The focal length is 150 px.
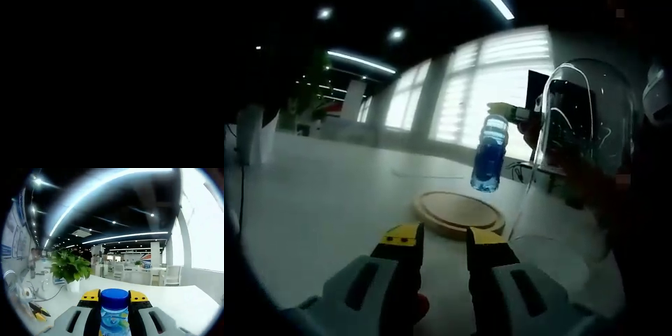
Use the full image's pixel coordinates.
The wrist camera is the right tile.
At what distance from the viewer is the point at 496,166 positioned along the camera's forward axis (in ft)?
1.075

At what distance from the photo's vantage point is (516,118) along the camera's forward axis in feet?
0.992

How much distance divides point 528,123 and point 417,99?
10.015ft

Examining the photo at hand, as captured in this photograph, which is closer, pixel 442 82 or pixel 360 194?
pixel 360 194

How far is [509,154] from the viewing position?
1452 mm

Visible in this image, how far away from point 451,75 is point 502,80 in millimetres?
1050

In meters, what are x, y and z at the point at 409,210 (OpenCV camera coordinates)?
(-0.073, 0.081, 0.236)

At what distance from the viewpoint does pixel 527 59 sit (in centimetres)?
126.0

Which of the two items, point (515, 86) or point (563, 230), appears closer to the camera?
point (563, 230)

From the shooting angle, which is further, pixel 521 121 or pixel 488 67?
pixel 488 67

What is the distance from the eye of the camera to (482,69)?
69.08 inches

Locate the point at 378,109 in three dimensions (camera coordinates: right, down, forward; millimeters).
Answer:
(-2792, -2024, 4841)

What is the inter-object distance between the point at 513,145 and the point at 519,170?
46.1 centimetres

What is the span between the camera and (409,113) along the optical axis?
10.070ft

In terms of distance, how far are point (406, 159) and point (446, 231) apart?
69.0cm

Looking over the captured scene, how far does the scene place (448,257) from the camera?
0.470 feet

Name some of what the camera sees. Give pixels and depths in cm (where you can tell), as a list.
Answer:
- round wooden board [458,213]: 23.9 cm
- clear glass dome cover [584,123]
- white table [328,203]: 16.3 cm

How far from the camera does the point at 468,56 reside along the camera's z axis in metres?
1.975
